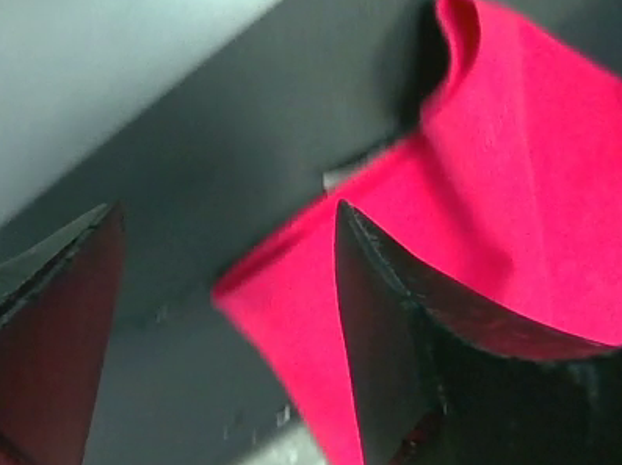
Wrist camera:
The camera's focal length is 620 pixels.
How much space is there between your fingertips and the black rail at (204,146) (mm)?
44 millimetres

